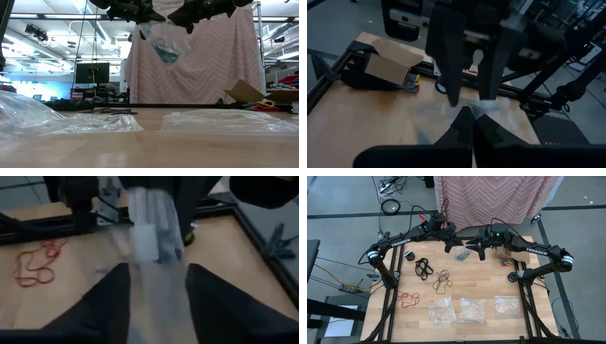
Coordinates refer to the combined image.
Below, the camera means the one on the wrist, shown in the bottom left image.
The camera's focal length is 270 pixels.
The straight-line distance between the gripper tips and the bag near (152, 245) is 14 mm.
